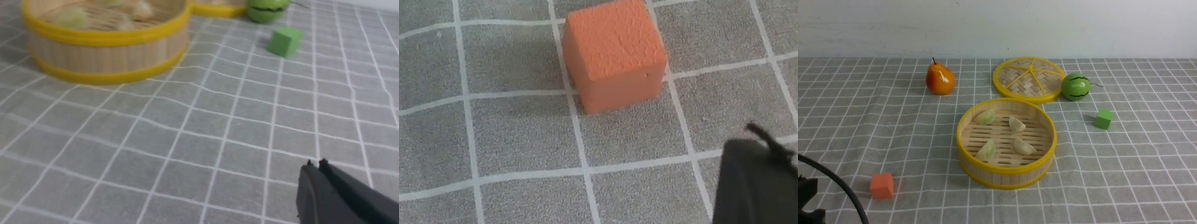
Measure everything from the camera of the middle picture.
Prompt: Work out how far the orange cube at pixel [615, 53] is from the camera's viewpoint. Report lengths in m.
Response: 0.314m

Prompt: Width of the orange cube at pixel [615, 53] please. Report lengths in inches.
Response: 1.7in

